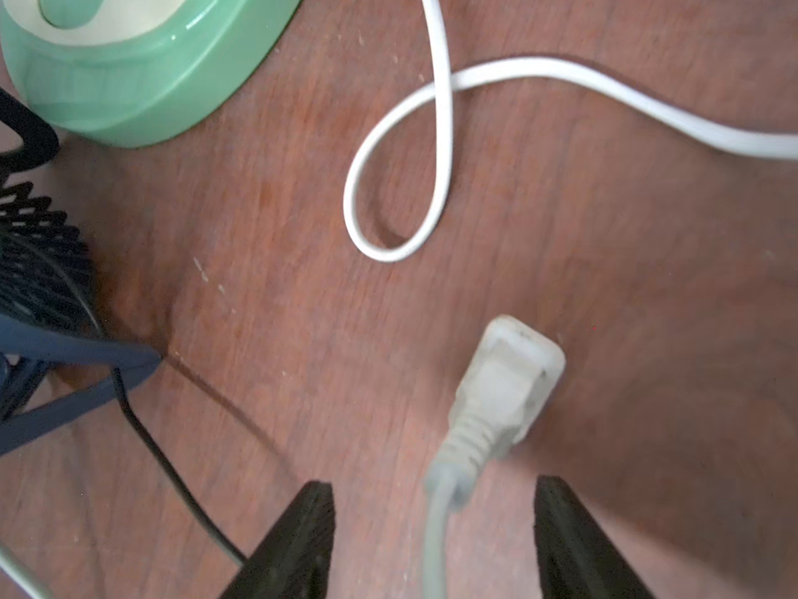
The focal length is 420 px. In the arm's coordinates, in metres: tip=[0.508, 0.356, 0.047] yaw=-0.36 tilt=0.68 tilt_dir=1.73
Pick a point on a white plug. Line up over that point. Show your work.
White plug: at (504, 380)
Going straight down, the gripper lands at: (480, 471)
Offset right in the picture ≈ 0.010 m
Offset up in the picture ≈ 0.025 m
Picture right, in the arm's axes = (cos(yaw), sin(yaw)) = (cos(-0.36), sin(-0.36)) = (0.936, -0.352)
Picture up, in the arm's axes = (-sin(yaw), cos(yaw)) = (0.352, 0.936)
Move = offset right × picture right + offset up × picture up = 0.010 × (0.936, -0.352) + 0.025 × (0.352, 0.936) = (0.018, 0.020) m
New position = tip + move = (0.508, 0.356) + (0.018, 0.020) = (0.526, 0.376) m
Distance to move = √(0.018² + 0.020²) = 0.027 m
Already lined up (within 0.02 m)? 0.027 ≥ 0.02, so no
